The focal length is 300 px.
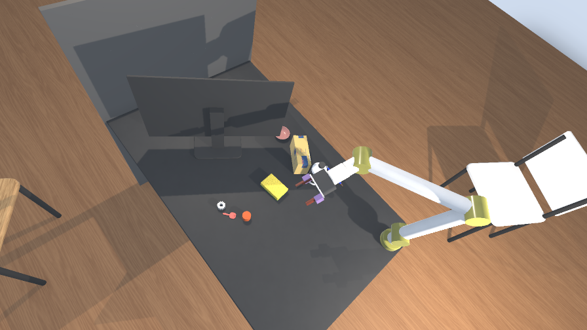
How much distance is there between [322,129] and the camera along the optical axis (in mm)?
2521

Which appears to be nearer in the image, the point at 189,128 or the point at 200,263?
the point at 189,128

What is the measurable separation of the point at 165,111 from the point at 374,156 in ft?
5.77

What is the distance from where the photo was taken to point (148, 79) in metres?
1.04

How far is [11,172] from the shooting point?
73.61 inches

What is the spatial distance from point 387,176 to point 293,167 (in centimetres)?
51.0

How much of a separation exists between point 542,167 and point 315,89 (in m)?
1.76

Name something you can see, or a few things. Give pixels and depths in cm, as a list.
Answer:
- monitor (211, 110): 120.0 cm
- box (300, 154): 140.2 cm
- sponge (274, 186): 137.2 cm

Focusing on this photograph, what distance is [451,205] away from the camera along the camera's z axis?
3.335 ft

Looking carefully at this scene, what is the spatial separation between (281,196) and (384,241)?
1.657 feet

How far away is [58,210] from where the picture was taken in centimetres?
181.8

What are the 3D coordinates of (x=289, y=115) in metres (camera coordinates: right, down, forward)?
(-0.023, -0.267, 1.626)

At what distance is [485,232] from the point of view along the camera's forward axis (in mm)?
2345

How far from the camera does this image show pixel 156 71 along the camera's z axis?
137.4 centimetres

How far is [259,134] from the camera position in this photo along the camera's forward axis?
1424 mm

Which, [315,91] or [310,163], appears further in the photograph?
[315,91]

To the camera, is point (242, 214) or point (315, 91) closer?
point (242, 214)

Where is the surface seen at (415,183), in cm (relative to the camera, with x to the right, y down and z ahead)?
(42.6, 6.5, 105.0)
